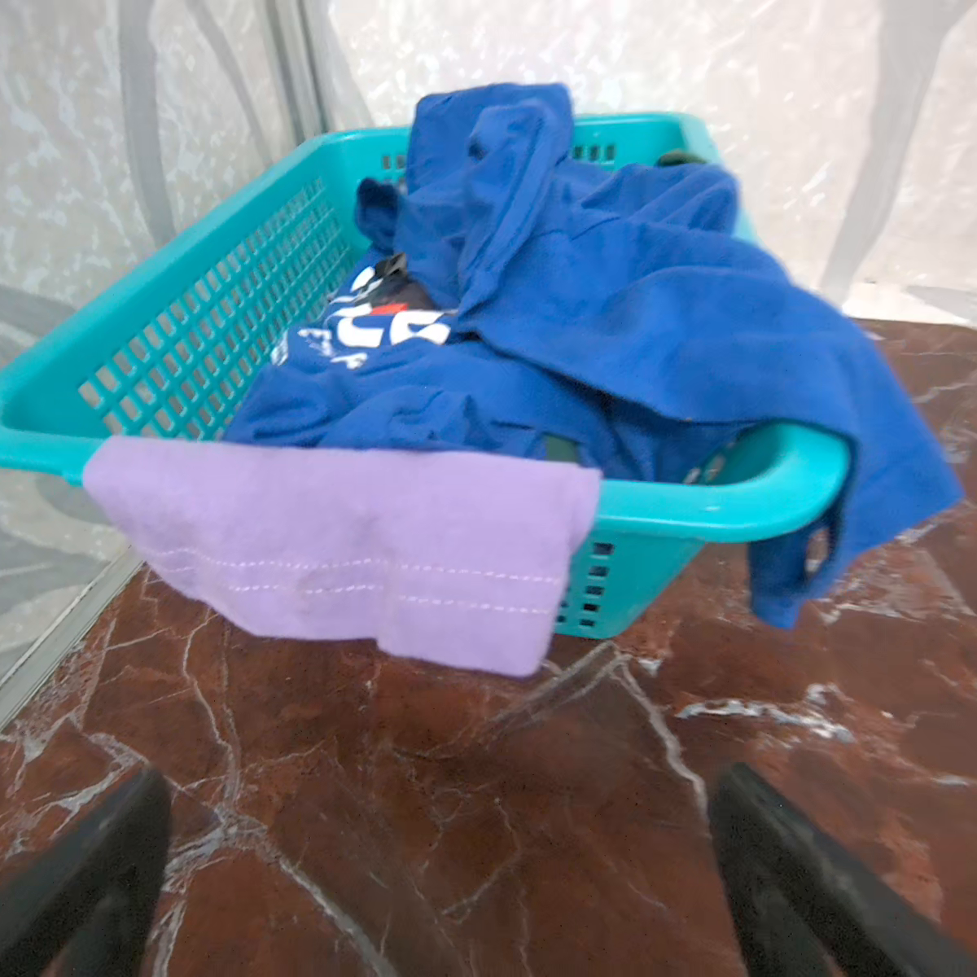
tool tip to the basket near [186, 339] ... 23.9 centimeters
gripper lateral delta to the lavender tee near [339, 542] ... Left 2.2 centimeters
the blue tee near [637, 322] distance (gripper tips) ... 14.2 centimeters
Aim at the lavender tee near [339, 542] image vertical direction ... Up
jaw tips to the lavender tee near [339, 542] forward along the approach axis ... 4.9 centimeters
